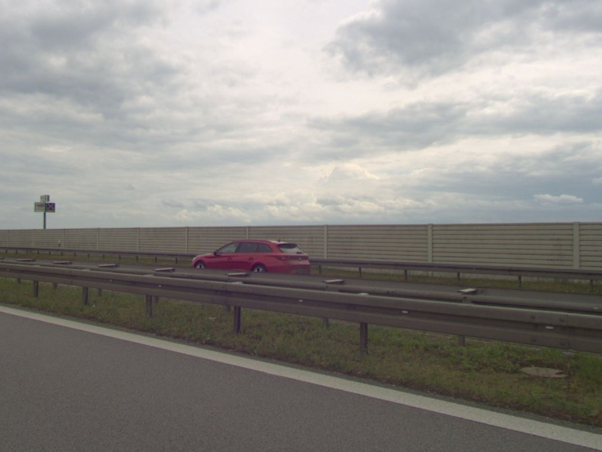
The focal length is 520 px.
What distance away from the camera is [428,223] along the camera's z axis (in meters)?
21.3

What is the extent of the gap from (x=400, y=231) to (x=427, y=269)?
2.97 metres

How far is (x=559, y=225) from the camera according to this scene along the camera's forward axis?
18.7 metres

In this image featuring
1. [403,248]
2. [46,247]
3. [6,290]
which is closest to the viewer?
[6,290]

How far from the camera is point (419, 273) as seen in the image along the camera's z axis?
845 inches

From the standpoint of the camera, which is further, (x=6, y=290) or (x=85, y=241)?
(x=85, y=241)

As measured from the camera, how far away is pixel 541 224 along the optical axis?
18968 mm

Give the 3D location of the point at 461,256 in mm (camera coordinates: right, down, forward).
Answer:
(6026, 1112, 20611)

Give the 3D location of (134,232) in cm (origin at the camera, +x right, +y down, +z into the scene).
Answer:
(-1109, 44, 3365)

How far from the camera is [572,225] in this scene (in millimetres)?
18442

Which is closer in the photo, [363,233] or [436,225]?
[436,225]

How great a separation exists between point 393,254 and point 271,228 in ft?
22.7

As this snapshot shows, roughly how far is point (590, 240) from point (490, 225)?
315 centimetres

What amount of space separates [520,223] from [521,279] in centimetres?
193

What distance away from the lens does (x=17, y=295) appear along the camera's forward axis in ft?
36.4

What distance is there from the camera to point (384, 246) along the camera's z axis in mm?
22521

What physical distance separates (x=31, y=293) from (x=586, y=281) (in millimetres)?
16886

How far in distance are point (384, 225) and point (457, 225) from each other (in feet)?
9.99

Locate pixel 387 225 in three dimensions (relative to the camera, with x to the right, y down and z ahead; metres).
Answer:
(3.60, -0.02, 22.51)

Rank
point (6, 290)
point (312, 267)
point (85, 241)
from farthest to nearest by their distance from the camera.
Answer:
point (85, 241)
point (312, 267)
point (6, 290)

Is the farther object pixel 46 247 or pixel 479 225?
pixel 46 247

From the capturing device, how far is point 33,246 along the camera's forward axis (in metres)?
42.2

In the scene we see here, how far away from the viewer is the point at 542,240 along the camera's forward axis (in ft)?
62.3
